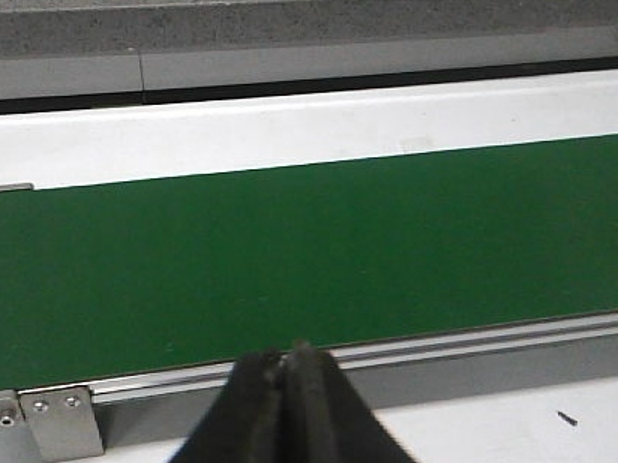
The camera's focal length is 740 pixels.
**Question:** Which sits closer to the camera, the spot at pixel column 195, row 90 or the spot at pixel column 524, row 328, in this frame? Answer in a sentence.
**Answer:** Between the spot at pixel column 195, row 90 and the spot at pixel column 524, row 328, the one that comes first in depth is the spot at pixel column 524, row 328.

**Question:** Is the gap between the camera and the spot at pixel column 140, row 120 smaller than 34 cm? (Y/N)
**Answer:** N

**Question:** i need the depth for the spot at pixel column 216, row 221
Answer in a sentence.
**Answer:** The z-distance from the camera to the spot at pixel column 216, row 221 is 45.9 cm.

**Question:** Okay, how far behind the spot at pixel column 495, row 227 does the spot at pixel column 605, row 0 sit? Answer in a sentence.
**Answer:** The depth of the spot at pixel column 605, row 0 exceeds that of the spot at pixel column 495, row 227 by 18.5 cm.

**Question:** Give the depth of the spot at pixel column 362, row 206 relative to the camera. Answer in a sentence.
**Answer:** The distance from the camera to the spot at pixel column 362, row 206 is 47.6 cm.

